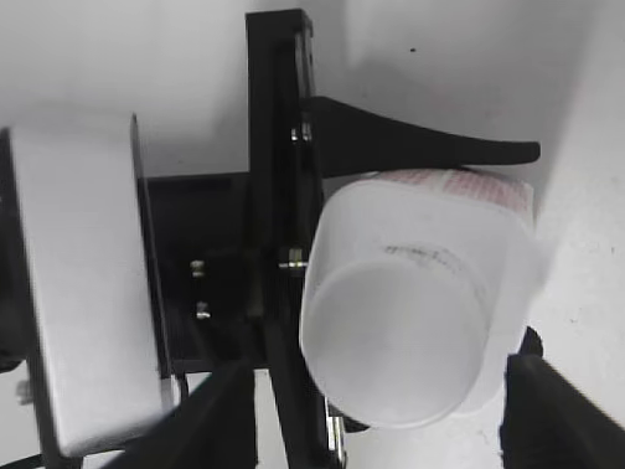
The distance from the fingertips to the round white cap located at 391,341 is 12 millimeters.
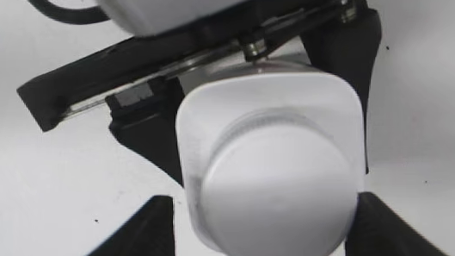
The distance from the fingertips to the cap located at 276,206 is 22 millimeters.
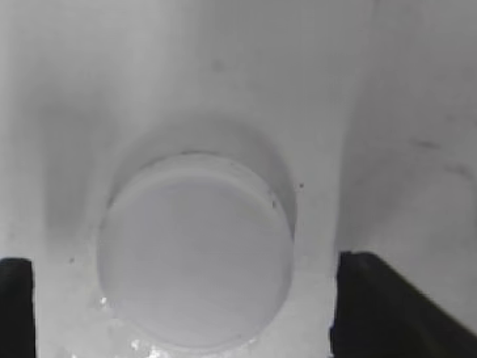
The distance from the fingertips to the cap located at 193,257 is 11 millimeters.
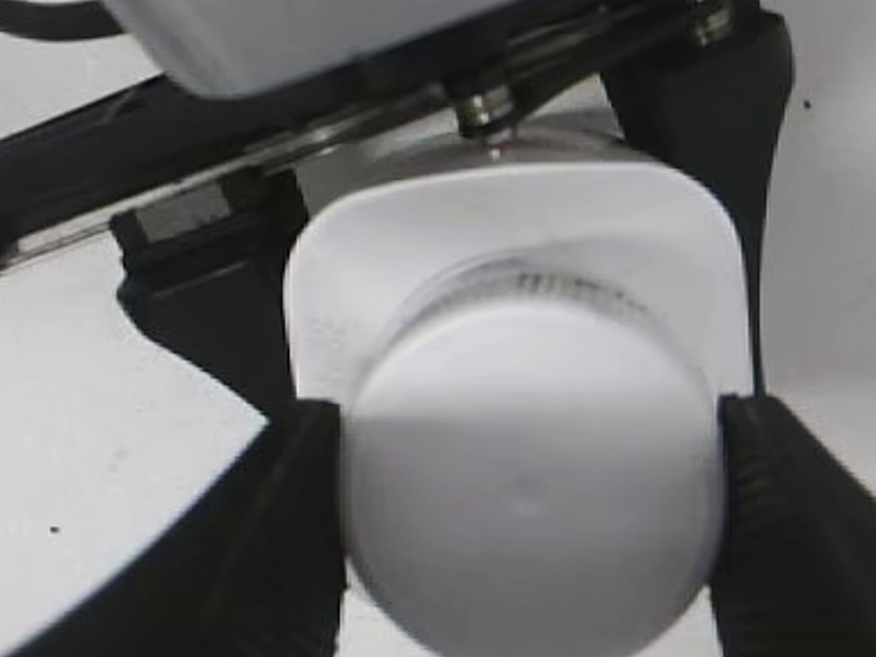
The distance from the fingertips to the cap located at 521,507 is 13 millimeters.
